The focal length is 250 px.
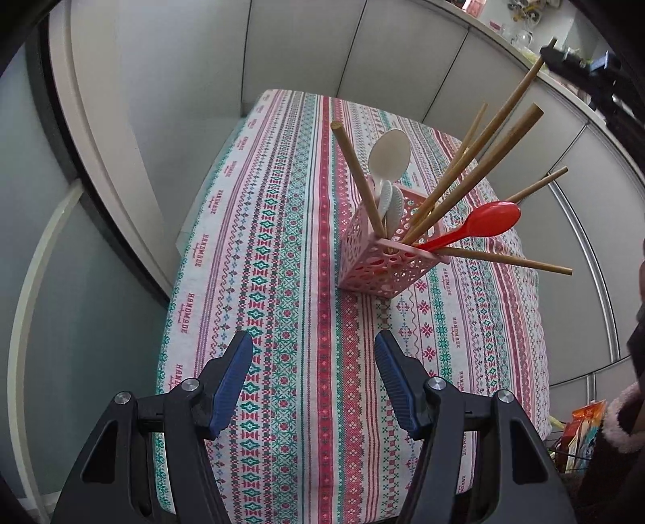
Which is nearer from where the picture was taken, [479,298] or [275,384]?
[275,384]

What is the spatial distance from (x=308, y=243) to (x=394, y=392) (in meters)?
0.220

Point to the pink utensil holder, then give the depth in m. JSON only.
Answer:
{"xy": [383, 266], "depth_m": 0.215}

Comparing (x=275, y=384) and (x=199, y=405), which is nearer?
(x=199, y=405)

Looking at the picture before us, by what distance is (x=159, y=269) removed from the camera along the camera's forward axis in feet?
0.960

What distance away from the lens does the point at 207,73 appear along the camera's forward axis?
469 millimetres

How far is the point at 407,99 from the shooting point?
2.646 ft

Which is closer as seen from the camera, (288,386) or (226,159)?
(288,386)

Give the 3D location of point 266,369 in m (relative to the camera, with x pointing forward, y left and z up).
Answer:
(0.213, 0.045, -0.089)

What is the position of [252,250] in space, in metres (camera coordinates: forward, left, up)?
(0.266, 0.069, 0.025)

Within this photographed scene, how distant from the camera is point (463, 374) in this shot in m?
0.250

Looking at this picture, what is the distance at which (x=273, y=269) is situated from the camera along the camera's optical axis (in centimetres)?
26.1

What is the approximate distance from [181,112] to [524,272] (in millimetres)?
825

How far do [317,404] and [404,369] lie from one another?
0.153m

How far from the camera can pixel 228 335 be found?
219 millimetres

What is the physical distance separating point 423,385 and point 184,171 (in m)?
0.697

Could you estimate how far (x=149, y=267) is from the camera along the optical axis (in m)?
0.263

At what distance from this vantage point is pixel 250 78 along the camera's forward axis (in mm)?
765
